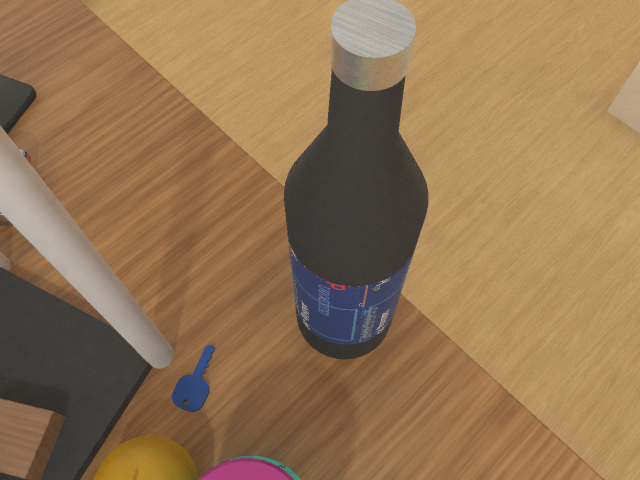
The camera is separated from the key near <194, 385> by 0.45 m.
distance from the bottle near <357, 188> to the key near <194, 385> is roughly 0.25 m
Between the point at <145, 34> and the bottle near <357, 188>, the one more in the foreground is the bottle near <357, 188>.
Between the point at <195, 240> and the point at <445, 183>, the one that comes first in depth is the point at <195, 240>.
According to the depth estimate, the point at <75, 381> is 0.44 m from the camera.
